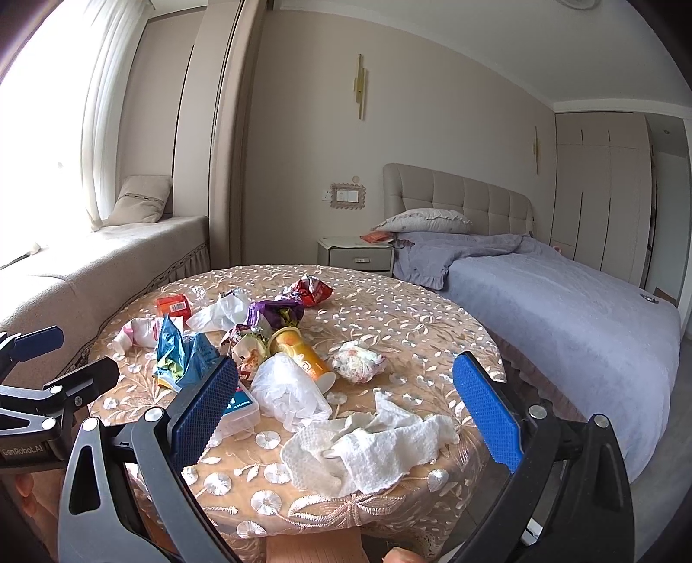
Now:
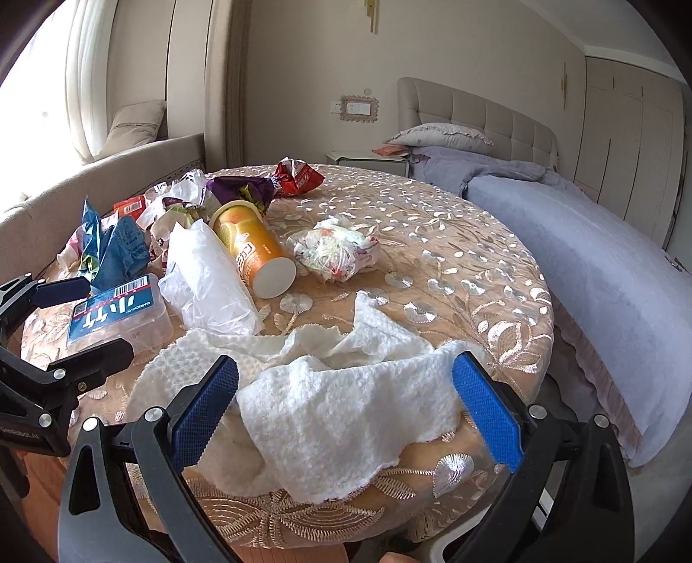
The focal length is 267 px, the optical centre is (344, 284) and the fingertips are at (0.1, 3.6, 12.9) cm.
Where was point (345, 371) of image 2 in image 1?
[383, 433]
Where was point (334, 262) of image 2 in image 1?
[360, 372]
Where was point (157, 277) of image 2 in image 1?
[240, 382]
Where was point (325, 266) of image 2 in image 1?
[354, 375]
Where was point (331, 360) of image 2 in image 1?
[368, 429]
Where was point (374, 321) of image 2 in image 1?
[388, 407]
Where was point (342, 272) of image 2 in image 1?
[364, 378]
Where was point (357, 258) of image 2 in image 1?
[373, 369]
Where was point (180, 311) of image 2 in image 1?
[270, 407]
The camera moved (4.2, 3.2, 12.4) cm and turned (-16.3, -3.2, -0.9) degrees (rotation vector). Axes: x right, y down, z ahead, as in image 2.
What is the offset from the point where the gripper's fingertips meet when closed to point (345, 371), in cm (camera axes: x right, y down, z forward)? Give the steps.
Same point in image 1: (383, 433)
Lens distortion: too large to triangulate
Estimated depth: about 9.5 cm
Right of the camera = (x - centre x) * depth / focal length = (345 - 344) * 9.5 / 267 = 0.0 cm
Down from the camera = (y - centre y) * depth / focal length = (371 - 284) * 9.5 / 267 = 3.1 cm
From the fingertips = (right, down, depth) - fingertips = (0.0, 3.1, 9.5) - (0.1, 3.6, 12.9) = (-0.1, -0.5, -3.4) cm
Between the fingers? maybe
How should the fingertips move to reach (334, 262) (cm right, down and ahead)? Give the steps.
Same point in image 1: (360, 372)
Lens distortion: small
Corrected for the turn = (360, 372) rotated by (16.3, 3.2, 0.9) degrees = (373, 294)
Parallax in x = 373 - 334 = 39 px
Pixels from centre = 373 - 344 = 29 px
Depth = (focal length * move right - pixels from centre * move ahead) / parallax = (267 * 4.2 - 29 * 12.4) / 39 = (1121.4 - 359.6) / 39 = 761.8 / 39 = 19.5 cm
Right of the camera = (x - centre x) * depth / focal length = (334 - 344) * 19.5 / 267 = -0.7 cm
Down from the camera = (y - centre y) * depth / focal length = (262 - 284) * 19.5 / 267 = -1.6 cm
From the fingertips = (right, down, depth) - fingertips = (-0.7, -1.6, 19.5) - (0.1, 3.6, 12.9) = (-0.8, -5.2, 6.6) cm
Between the fingers? no
